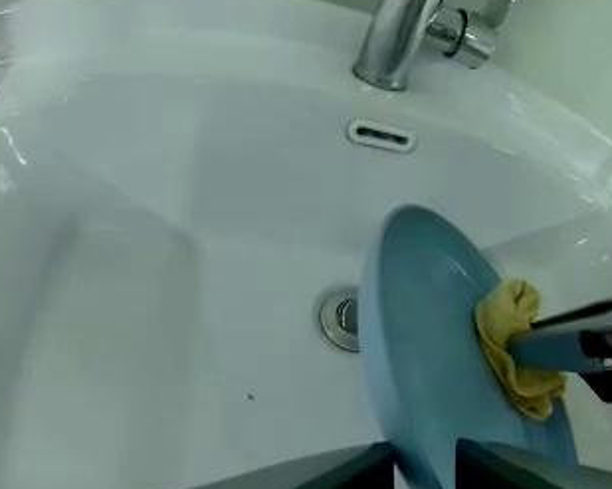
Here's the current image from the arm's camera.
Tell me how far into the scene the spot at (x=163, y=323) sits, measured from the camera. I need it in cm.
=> I'd estimate 23 cm.
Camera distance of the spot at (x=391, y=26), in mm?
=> Depth: 204 mm.
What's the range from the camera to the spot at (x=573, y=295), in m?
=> Estimated at 0.26 m.
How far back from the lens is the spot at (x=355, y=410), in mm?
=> The spot at (x=355, y=410) sits about 208 mm away.
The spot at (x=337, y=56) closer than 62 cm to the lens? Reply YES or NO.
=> YES
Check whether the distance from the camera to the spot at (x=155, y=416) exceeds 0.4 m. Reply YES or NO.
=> NO
